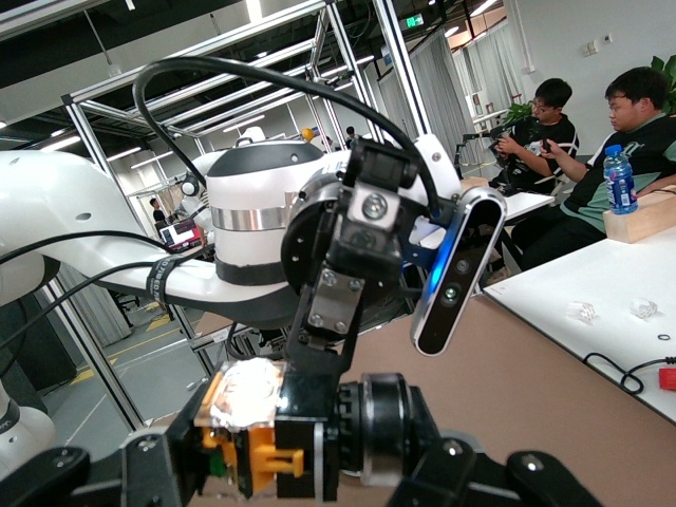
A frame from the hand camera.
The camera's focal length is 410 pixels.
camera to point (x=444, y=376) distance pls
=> 0.978 m
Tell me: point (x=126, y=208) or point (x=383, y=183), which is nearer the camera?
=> point (x=383, y=183)
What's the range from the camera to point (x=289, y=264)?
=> 0.250 m
